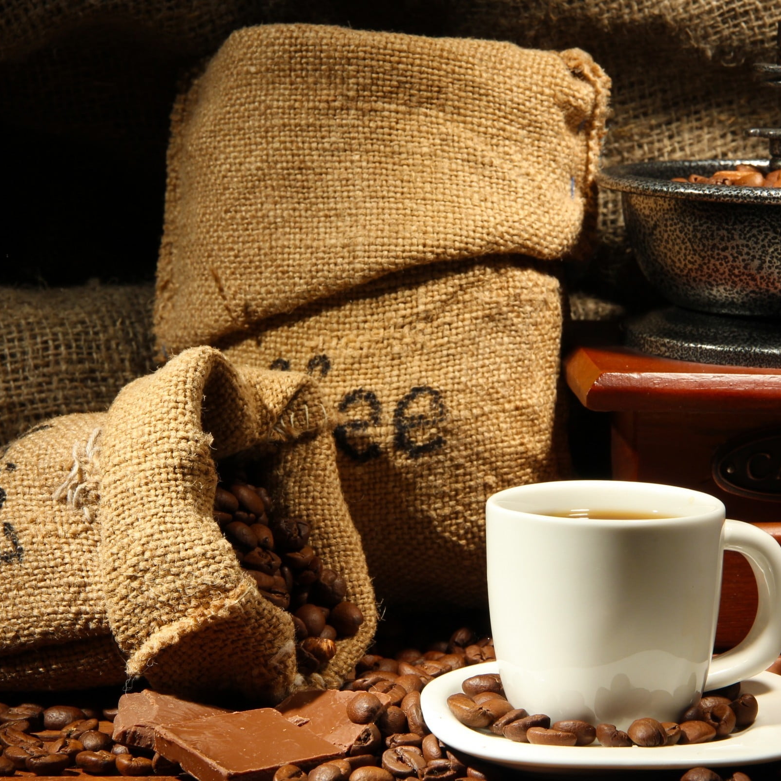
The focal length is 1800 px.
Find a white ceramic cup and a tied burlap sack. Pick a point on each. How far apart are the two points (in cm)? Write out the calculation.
White ceramic cup: at (621, 600), depth: about 54.2 cm
Tied burlap sack: at (390, 260), depth: about 66.7 cm
Offset in the image plane: about 13.4 cm
Depth offset = 66.7 - 54.2 = 12.5 cm
Distance = sqrt(offset in the image plane^2 + depth offset^2) = sqrt(13.4^2 + 12.5^2) = 18.3 cm
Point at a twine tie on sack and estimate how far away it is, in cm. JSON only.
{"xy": [78, 479], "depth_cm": 60.7}
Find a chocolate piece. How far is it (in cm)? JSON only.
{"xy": [154, 716], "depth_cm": 57.0}
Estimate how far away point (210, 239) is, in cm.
69.1
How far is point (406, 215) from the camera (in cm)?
67.2
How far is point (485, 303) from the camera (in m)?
0.676
